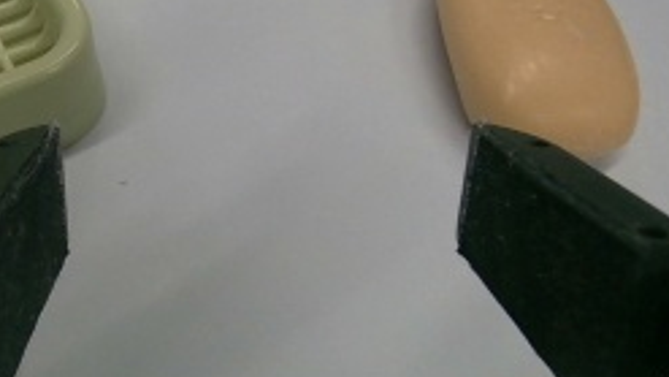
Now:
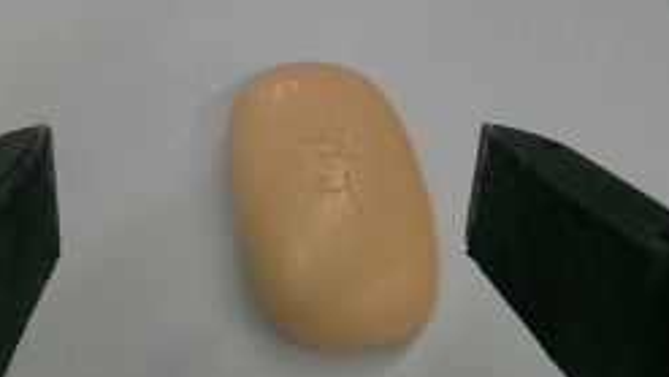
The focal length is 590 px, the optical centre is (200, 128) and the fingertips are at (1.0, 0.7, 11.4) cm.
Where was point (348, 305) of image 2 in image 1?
[564, 110]
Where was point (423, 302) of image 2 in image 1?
[628, 121]
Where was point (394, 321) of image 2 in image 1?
[604, 130]
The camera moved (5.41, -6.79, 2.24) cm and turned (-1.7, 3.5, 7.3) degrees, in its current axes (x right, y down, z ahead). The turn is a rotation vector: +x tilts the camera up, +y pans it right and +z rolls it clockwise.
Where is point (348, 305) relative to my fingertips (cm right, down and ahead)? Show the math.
Match in image 1: (564, 110)
Lens distortion: small
Without the rotation = (564, 110) rotated by (1.7, -3.5, -7.3) degrees = (511, 51)
Shift in y = 51 - 305 = -254 px
Pixels from centre = 51 - 128 = -77 px
Depth = (focal length * move down - pixels from centre * move ahead) / shift = (590 * (-6.79) - (-77) * 2.24) / (-254) = (-4006.1 - (-172.48)) / (-254) = -3833.62 / (-254) = 15.1 cm
Right of the camera = (x - centre x) * depth / focal length = (348 - 200) * 15.1 / 590 = 3.8 cm
Down from the camera = (y - centre y) * depth / focal length = (305 - 128) * 15.1 / 590 = 4.5 cm
From the fingertips = (right, down, depth) - fingertips = (3.8, 4.5, 15.1) - (1.0, 0.7, 11.4) = (2.8, 3.8, 3.7) cm
Between the fingers? no
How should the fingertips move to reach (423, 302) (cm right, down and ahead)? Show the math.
Match in image 1: (628, 121)
Lens distortion: small
Without the rotation = (628, 121) rotated by (1.7, -3.5, -7.3) degrees = (571, 54)
Shift in y = 54 - 302 = -248 px
Pixels from centre = 54 - 128 = -74 px
Depth = (focal length * move down - pixels from centre * move ahead) / shift = (590 * (-6.79) - (-74) * 2.24) / (-248) = (-4006.1 - (-165.76)) / (-248) = -3840.34 / (-248) = 15.5 cm
Right of the camera = (x - centre x) * depth / focal length = (423 - 200) * 15.5 / 590 = 5.9 cm
Down from the camera = (y - centre y) * depth / focal length = (302 - 128) * 15.5 / 590 = 4.6 cm
From the fingertips = (right, down, depth) - fingertips = (5.9, 4.6, 15.5) - (1.0, 0.7, 11.4) = (4.9, 3.9, 4.1) cm
Between the fingers? no
